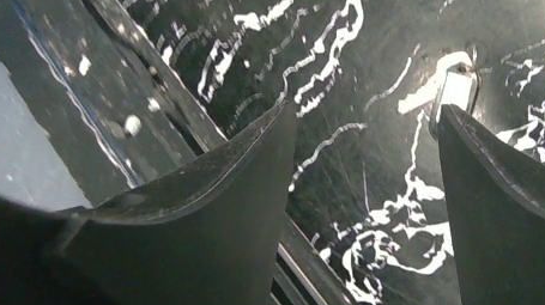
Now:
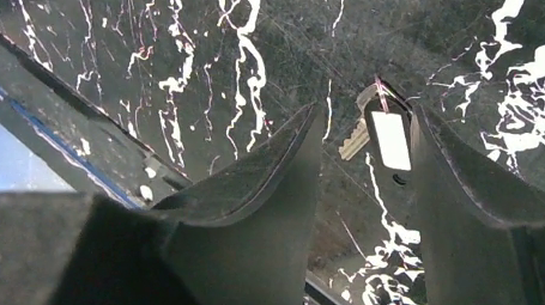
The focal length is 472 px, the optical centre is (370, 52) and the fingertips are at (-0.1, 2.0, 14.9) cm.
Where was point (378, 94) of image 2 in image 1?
[459, 61]
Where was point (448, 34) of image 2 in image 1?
[533, 28]
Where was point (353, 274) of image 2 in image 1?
[346, 229]
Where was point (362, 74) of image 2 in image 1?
[450, 45]
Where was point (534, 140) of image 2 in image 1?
out of view
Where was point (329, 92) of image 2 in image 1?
[413, 54]
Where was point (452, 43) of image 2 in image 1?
[533, 35]
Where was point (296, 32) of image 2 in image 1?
[408, 2]
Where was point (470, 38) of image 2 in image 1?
out of view
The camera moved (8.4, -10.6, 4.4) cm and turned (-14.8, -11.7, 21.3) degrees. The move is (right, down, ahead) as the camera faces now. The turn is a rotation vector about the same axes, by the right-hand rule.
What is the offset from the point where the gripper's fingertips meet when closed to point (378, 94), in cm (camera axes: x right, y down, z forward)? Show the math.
Match in image 1: (459, 61)
Lens distortion: small
Corrected for the turn = (459, 61) rotated by (14.8, 11.7, -21.3) degrees = (541, -120)
Parallax in y = -120 - 94 = -214 px
Pixels from centre = -120 - 52 = -172 px
Depth = (focal length * move down - pixels from centre * move ahead) / parallax = (472 * (-10.6) - (-172) * 4.4) / (-214) = (-5003.2 - (-756.8)) / (-214) = -4246.4 / (-214) = 19.8 cm
Right of the camera = (x - centre x) * depth / focal length = (378 - 370) * 19.8 / 472 = 0.3 cm
Down from the camera = (y - centre y) * depth / focal length = (94 - 52) * 19.8 / 472 = 1.8 cm
From the fingertips = (right, down, depth) - fingertips = (0.3, 1.8, 19.8) - (-0.1, 2.0, 14.9) = (0.4, -0.2, 4.9) cm
Between the fingers? no
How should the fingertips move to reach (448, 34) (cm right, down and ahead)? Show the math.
Match in image 1: (533, 28)
Lens distortion: small
Corrected for the turn = (533, 28) rotated by (14.8, 11.7, -21.3) degrees = (616, -194)
Parallax in y = -194 - 34 = -228 px
Pixels from centre = -194 - 52 = -246 px
Depth = (focal length * move down - pixels from centre * move ahead) / parallax = (472 * (-10.6) - (-246) * 4.4) / (-228) = (-5003.2 - (-1082.4)) / (-228) = -3920.8 / (-228) = 17.2 cm
Right of the camera = (x - centre x) * depth / focal length = (448 - 370) * 17.2 / 472 = 2.8 cm
Down from the camera = (y - centre y) * depth / focal length = (34 - 52) * 17.2 / 472 = -0.7 cm
From the fingertips = (right, down, depth) - fingertips = (2.8, -0.7, 17.2) - (-0.1, 2.0, 14.9) = (2.9, -2.7, 2.3) cm
Between the fingers? no
